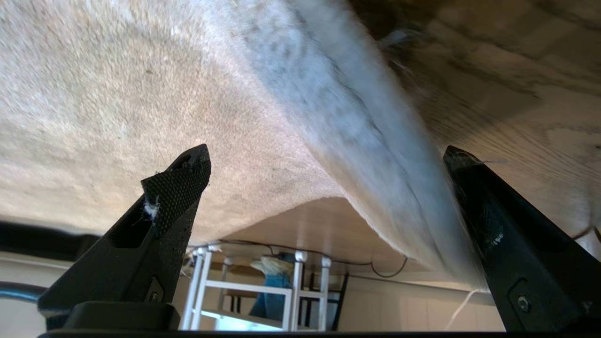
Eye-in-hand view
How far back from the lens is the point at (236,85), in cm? 25
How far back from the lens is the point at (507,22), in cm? 19
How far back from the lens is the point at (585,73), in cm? 23
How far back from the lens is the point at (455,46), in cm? 21
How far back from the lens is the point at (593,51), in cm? 21
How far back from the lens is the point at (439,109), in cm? 28
